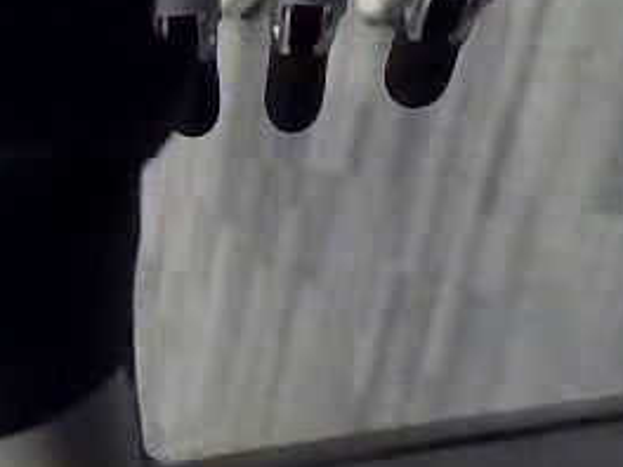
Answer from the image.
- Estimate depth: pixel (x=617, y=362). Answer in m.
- 0.707 metres
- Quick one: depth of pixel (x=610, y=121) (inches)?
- 28.6 inches
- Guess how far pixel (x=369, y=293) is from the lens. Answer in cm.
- 93.4 centimetres
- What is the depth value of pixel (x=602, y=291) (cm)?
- 72.1 centimetres
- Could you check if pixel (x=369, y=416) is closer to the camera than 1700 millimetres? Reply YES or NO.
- YES
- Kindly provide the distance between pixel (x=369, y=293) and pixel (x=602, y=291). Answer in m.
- 0.290 metres
